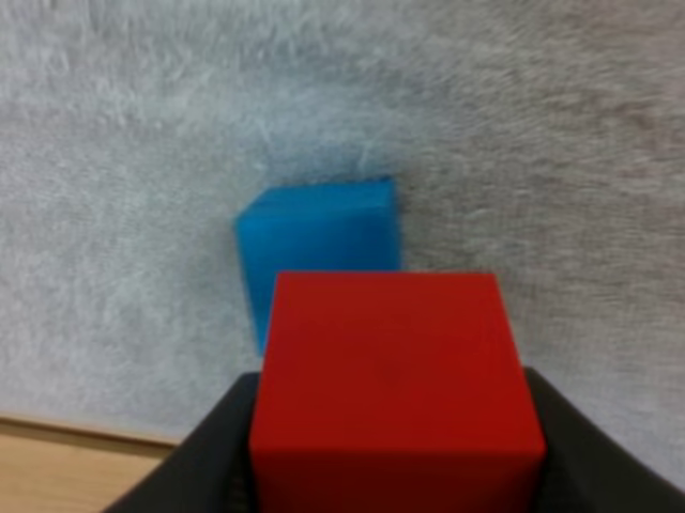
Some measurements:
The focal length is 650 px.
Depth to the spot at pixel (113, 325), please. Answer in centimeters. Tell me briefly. I'd say 21.9 cm.
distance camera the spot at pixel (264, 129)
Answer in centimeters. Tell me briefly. About 19.6 cm.
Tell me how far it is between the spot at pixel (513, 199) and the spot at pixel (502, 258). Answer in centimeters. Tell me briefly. Just about 1.9 cm.
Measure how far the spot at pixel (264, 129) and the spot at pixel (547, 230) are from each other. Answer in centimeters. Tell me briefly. 9.1 cm or so.
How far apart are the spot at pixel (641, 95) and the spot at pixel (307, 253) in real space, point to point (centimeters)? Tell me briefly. Roughly 10.5 cm in a straight line.
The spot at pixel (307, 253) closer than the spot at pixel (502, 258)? yes
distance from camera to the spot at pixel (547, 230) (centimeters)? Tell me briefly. The spot at pixel (547, 230) sits about 19.8 cm away.
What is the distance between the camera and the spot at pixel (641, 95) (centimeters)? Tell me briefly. Looks like 18.5 cm.
